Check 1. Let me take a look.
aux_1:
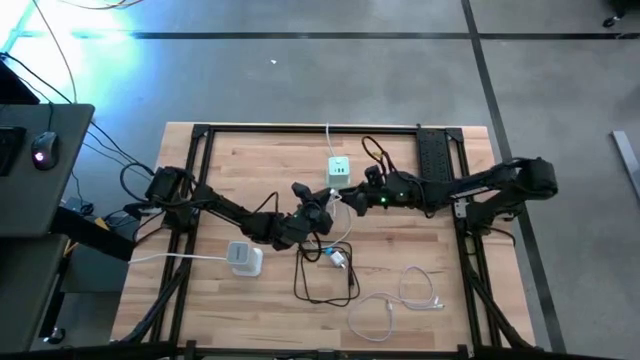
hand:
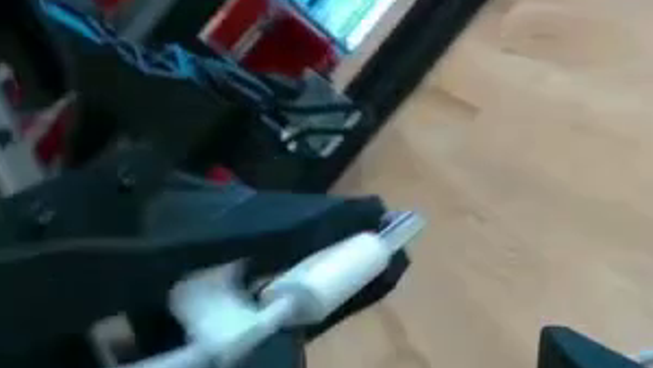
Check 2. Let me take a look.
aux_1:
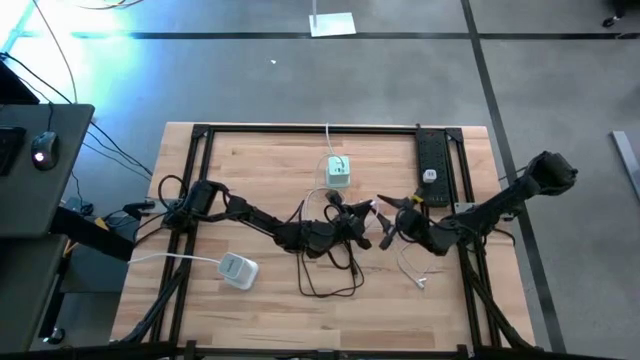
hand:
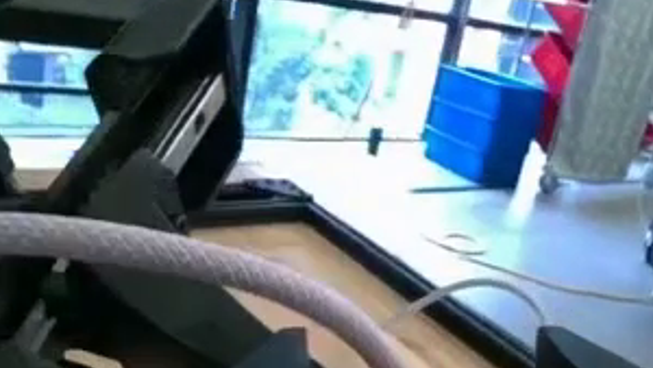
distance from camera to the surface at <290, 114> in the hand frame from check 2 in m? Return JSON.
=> {"estimate_m": 3.862}
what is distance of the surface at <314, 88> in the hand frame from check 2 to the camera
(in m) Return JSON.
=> {"estimate_m": 3.879}
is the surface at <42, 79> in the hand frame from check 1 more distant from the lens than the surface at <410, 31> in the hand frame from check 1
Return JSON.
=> {"estimate": false}
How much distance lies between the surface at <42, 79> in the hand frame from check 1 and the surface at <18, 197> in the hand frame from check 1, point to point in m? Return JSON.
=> {"estimate_m": 0.051}
